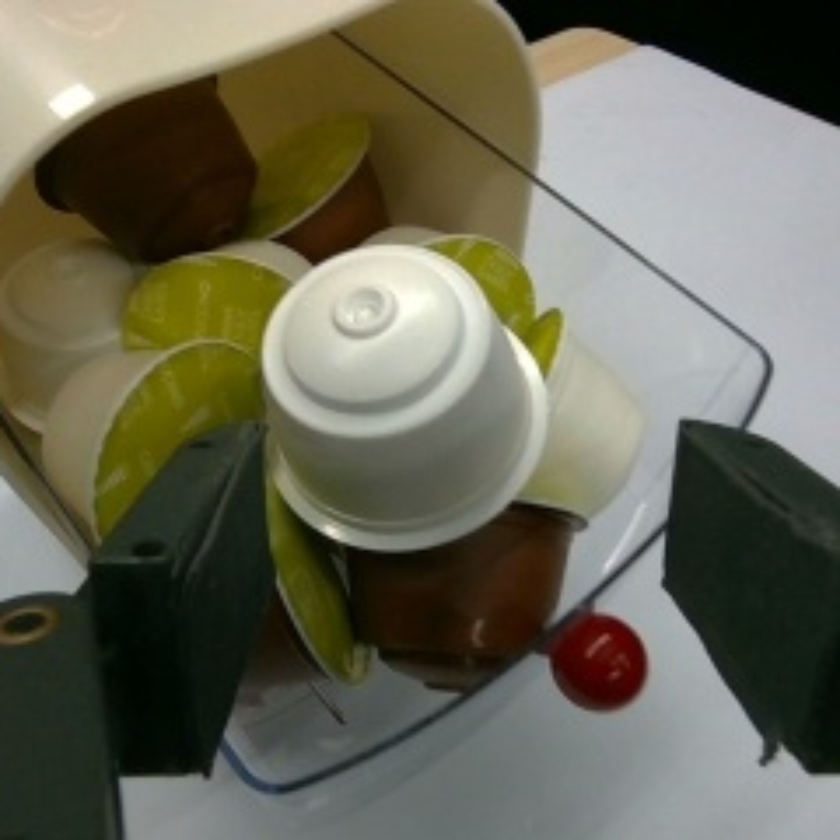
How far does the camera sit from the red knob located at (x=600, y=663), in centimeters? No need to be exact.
~13 centimeters
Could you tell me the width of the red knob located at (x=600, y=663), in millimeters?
~17 millimeters
